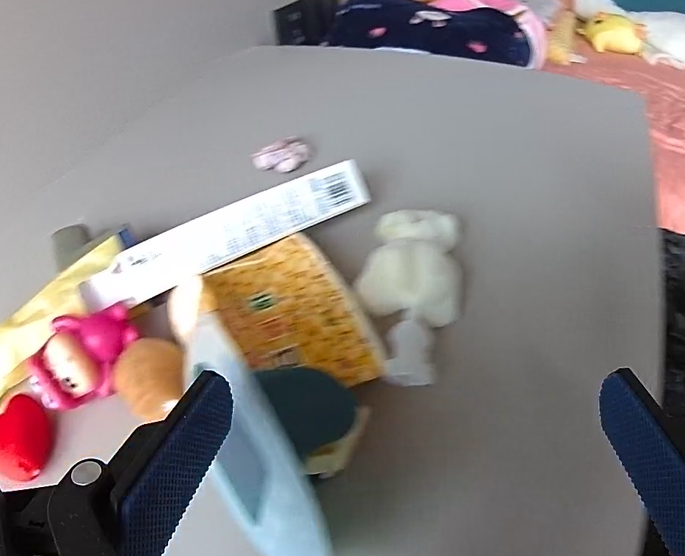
Question: Judge whether the small pink wrapper at x=283, y=155 lies more than 70cm away from the camera. True or false?
Answer: False

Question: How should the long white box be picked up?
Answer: Grip gently across its narrow width

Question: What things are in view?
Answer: A long white printed box, a yellow-orange patterned packet, a pale plush-like figure, a pink toy figure, a shiny red object, a light-blue item, a small pinkish scrap and some soft items in the background.

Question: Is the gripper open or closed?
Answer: Open, jaws wide apart

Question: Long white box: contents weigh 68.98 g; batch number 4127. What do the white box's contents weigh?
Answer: 68.98 g

